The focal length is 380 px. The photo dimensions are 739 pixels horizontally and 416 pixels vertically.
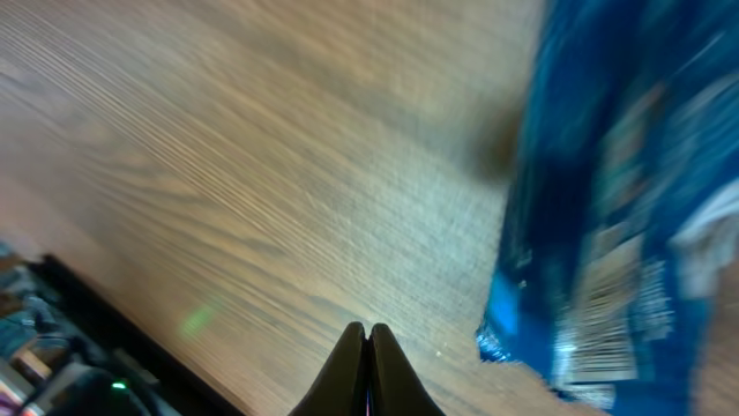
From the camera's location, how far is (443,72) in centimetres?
10.3

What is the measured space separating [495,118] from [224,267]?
0.162 metres

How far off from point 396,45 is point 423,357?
126mm

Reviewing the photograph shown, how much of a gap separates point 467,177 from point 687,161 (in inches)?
2.03

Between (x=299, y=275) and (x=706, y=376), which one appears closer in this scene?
(x=706, y=376)

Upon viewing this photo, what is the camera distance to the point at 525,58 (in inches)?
3.62

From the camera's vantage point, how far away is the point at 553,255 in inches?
4.24

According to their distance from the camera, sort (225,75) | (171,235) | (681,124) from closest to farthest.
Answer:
1. (681,124)
2. (225,75)
3. (171,235)

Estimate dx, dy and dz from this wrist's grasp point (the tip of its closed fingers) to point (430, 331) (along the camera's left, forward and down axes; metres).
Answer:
(-0.026, 0.058, 0.016)

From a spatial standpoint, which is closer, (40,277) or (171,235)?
(171,235)

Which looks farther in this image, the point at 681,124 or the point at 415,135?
the point at 415,135

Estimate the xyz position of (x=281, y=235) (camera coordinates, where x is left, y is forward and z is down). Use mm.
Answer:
(38, 169, 13)

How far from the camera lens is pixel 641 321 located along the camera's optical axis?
0.104 metres

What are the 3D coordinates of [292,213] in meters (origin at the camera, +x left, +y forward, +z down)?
(0.031, 0.158, 0.003)

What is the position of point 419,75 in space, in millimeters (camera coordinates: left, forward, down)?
(-15, 106, -37)

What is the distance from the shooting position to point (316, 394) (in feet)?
0.199

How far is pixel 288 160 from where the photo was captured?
14.5 cm

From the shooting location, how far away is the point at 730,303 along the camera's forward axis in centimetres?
9.4

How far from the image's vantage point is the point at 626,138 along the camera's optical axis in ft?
0.284

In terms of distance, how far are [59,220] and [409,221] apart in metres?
0.295

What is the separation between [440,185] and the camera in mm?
120

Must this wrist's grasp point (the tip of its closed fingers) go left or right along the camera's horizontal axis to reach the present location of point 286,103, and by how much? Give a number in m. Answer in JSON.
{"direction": "left", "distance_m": 0.028}

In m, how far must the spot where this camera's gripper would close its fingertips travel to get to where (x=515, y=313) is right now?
0.056

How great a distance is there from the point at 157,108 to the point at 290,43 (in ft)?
0.276

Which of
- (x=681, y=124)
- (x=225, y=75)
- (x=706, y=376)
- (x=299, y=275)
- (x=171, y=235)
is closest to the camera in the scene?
(x=681, y=124)

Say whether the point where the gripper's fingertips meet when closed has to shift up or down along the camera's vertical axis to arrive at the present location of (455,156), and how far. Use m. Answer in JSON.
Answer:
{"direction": "up", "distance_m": 0.050}

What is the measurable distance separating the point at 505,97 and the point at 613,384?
93 mm
